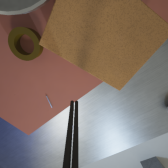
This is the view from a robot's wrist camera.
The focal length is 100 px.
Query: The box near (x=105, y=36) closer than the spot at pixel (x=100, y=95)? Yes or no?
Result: yes
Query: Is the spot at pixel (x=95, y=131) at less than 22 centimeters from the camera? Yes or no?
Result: no
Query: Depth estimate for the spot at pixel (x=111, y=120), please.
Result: 25.8 centimeters
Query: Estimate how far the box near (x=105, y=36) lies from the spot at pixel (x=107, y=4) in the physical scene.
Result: 2.4 centimeters
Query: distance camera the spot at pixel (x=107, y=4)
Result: 8.7 centimeters
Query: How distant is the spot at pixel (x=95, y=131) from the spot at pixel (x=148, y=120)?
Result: 13.2 centimeters
